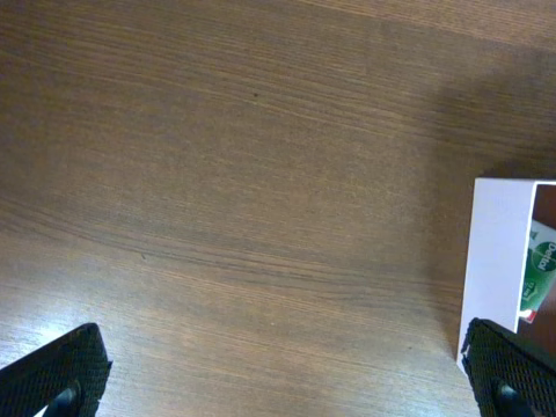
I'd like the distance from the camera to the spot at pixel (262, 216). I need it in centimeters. ~37.4 cm
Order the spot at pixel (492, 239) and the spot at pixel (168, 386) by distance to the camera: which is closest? The spot at pixel (492, 239)
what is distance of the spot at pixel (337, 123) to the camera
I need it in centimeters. ~35.9 cm
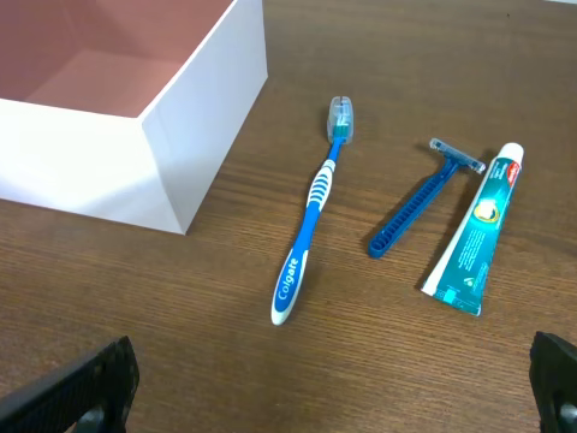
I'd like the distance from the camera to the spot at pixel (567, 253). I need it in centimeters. ~24.2 cm
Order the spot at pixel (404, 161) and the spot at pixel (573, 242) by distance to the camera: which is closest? The spot at pixel (573, 242)
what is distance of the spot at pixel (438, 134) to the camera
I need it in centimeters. ~31.9 cm
